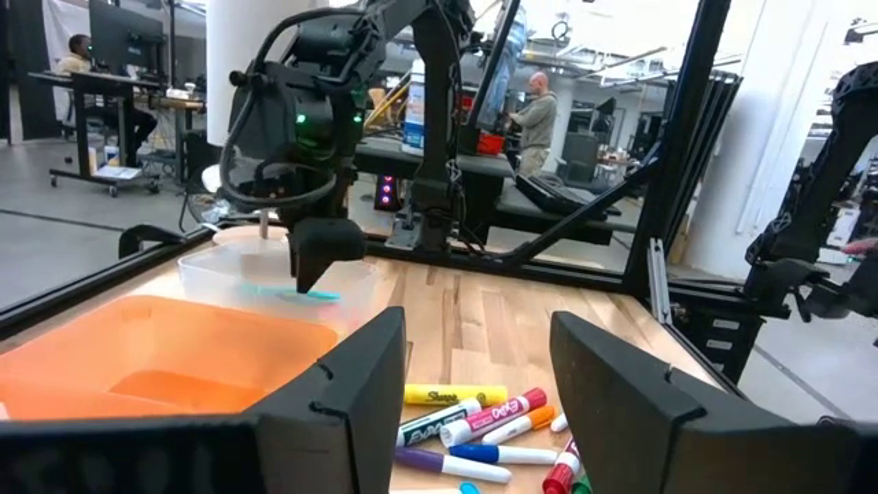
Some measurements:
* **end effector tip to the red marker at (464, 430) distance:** 25 centimetres
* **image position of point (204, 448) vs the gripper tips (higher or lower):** lower
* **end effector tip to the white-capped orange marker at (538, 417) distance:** 29 centimetres
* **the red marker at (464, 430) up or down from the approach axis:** down
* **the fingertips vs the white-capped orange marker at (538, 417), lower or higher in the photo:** higher
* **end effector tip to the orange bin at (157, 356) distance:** 39 centimetres
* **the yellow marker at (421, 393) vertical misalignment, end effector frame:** down by 18 centimetres
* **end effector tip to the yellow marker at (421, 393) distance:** 28 centimetres
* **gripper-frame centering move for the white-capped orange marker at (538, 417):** right by 7 centimetres; down by 20 centimetres
